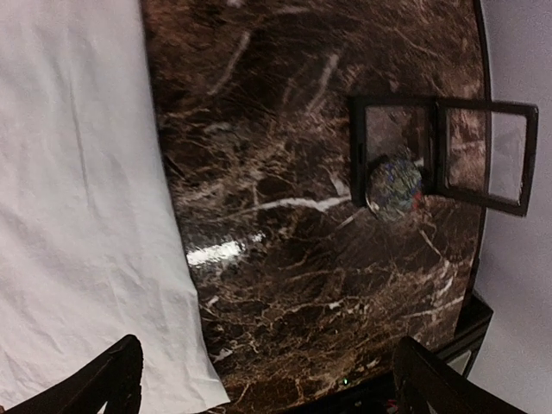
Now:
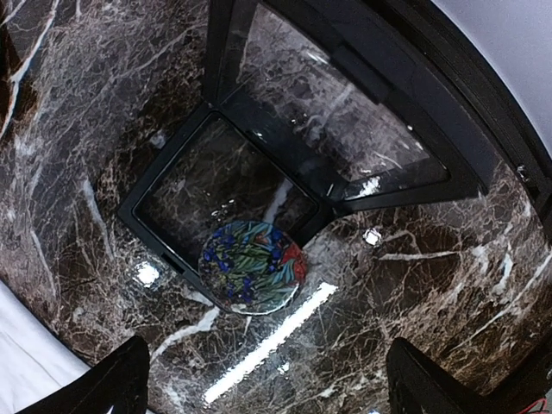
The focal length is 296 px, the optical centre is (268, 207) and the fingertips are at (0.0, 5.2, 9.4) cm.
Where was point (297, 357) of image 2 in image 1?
[346, 264]
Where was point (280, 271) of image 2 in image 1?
[406, 200]
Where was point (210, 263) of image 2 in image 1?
[385, 171]
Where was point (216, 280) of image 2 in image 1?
[379, 182]
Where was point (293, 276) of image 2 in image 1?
[408, 208]
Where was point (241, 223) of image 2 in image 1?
[413, 164]
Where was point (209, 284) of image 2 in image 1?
[374, 181]
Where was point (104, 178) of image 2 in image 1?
[350, 68]
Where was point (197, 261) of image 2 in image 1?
[377, 163]
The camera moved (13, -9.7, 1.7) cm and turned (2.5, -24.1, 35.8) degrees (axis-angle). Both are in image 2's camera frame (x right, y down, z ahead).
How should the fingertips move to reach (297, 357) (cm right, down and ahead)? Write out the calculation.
Match in image 1: (346, 264)
Lens distortion: large, but it mostly cancels out here
Without the rotation = (346, 264) rotated by (-2.5, 24.1, -35.8) degrees = (530, 177)
Disparity in x = 530 - 297 = 233 px
Pixels from centre = 530 - 268 = 262 px
Depth = (focal length * move right - pixels from centre * move ahead) / disparity = (296 * 13 - 262 * 1.7) / 233 = (3848 - 445.4) / 233 = 3402.6 / 233 = 14.6 cm
Right of the camera ~ 1.6 cm
Down from the camera ~ 8.1 cm
From the fingertips = (right, down, depth) - fingertips = (1.6, 8.1, 14.6) - (0.0, 5.2, 9.4) = (1.6, 2.9, 5.2) cm
Between the fingers? no
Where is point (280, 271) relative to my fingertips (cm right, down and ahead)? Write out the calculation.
Match in image 1: (406, 200)
Lens distortion: small
Without the rotation = (406, 200) rotated by (-2.5, 24.1, -35.8) degrees = (554, 59)
Disparity in x = 554 - 280 = 274 px
Pixels from centre = 554 - 268 = 286 px
Depth = (focal length * move right - pixels from centre * move ahead) / disparity = (296 * 13 - 286 * 1.7) / 274 = (3848 - 486.2) / 274 = 3361.8 / 274 = 12.3 cm
Right of the camera = (x - centre x) * depth / focal length = (280 - 268) * 12.3 / 296 = 0.5 cm
Down from the camera = (y - centre y) * depth / focal length = (271 - 207) * 12.3 / 296 = 2.7 cm
From the fingertips = (right, down, depth) - fingertips = (0.5, 2.7, 12.3) - (0.0, 5.2, 9.4) = (0.5, -2.5, 2.9) cm
Between the fingers? no
